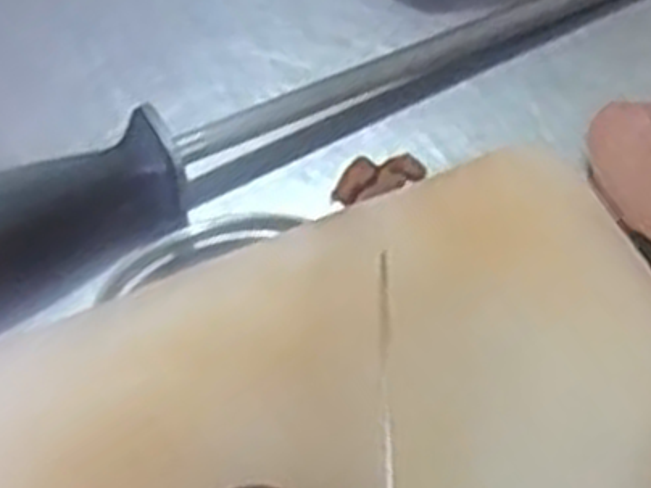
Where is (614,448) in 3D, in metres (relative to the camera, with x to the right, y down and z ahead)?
(0.097, 0.069, 0.431)

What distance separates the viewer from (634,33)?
579 millimetres

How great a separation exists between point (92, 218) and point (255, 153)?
0.245 feet

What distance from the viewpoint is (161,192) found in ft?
1.63

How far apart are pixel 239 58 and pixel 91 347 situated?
166mm

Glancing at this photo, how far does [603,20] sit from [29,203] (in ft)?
0.86

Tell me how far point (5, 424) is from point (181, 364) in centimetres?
6.6

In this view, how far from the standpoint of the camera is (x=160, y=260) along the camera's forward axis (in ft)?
1.65

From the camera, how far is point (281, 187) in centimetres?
53.1

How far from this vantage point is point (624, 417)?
1.439ft

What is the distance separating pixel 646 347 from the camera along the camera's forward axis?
458 millimetres

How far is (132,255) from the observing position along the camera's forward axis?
19.69 inches

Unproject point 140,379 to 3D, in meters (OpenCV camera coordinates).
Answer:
(-0.065, 0.048, 0.452)

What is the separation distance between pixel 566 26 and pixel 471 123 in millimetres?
64

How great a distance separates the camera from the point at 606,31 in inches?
22.75

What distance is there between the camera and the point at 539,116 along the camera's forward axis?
562mm

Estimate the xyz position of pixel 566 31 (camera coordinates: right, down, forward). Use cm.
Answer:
(10.5, -9.2, 57.6)

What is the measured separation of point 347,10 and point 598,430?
0.25 metres
